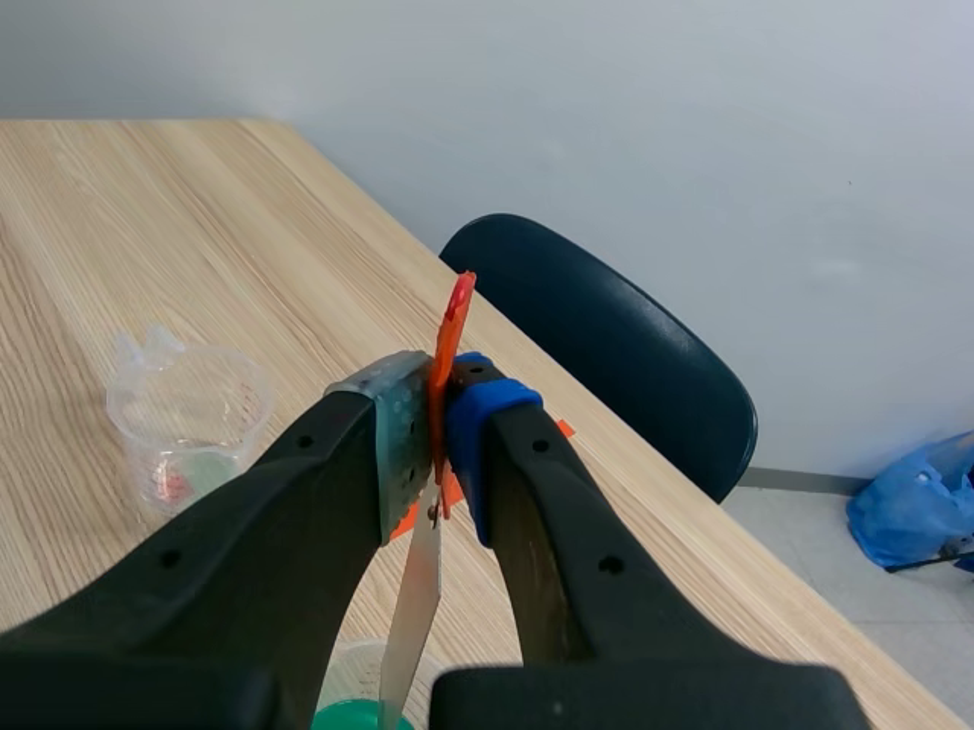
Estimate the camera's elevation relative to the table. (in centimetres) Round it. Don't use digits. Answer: Thirty-eight centimetres
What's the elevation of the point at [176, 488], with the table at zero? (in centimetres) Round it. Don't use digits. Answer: Four centimetres
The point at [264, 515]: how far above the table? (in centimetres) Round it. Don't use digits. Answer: Thirty-two centimetres
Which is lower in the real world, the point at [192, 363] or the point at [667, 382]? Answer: The point at [667, 382]
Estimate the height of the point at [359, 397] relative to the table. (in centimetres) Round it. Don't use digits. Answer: Thirty-one centimetres
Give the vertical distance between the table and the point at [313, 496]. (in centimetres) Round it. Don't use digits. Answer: Thirty-one centimetres
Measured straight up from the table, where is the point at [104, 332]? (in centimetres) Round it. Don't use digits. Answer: Zero centimetres
